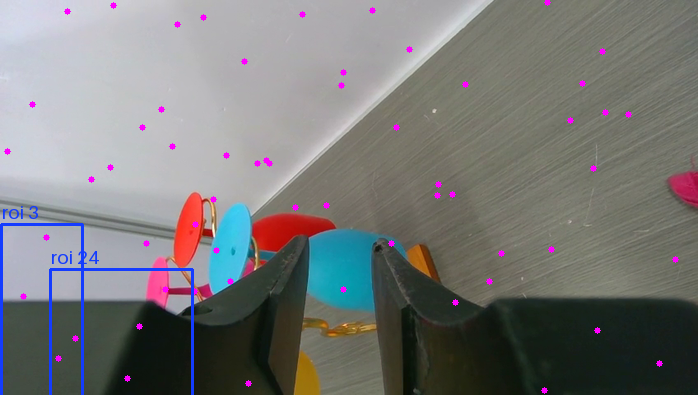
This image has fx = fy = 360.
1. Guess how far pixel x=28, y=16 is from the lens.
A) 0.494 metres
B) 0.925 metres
A) 0.494 metres
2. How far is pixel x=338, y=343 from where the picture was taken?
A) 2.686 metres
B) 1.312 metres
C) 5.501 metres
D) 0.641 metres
D) 0.641 metres
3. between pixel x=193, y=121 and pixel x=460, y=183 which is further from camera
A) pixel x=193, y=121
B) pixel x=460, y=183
A) pixel x=193, y=121
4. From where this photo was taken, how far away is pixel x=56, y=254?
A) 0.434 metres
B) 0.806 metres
B) 0.806 metres
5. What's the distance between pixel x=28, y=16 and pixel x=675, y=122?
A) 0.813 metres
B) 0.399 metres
A) 0.813 metres
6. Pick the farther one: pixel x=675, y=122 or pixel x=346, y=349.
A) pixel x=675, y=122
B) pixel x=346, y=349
B) pixel x=346, y=349
